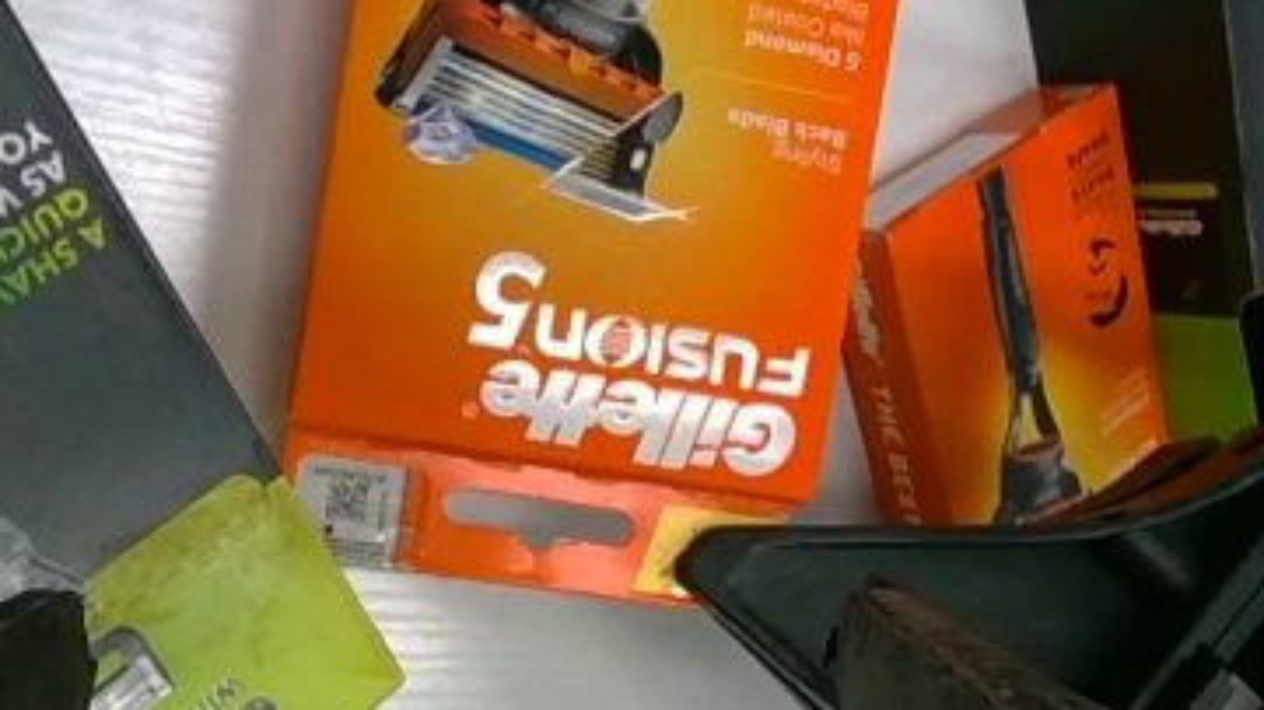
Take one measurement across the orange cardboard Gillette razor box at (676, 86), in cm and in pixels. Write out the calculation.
Actual span: about 9.9 cm
Opposite edges: (352, 36), (878, 118)
Apparent span = sqrt((878 - 352)^2 + (118 - 36)^2) = 532 px
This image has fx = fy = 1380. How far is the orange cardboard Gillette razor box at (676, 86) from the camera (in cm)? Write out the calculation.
Distance from the camera = focal length * actual span / apparent span = 1380 * 9.9 / 532 = 25.7 cm
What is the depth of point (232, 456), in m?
0.20
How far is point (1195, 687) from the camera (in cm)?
23.9
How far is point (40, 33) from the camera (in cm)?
22.4
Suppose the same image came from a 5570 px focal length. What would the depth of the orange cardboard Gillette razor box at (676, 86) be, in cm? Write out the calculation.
Distance from the camera = focal length * actual span / apparent span = 5570 * 9.9 / 532 = 103.7 cm
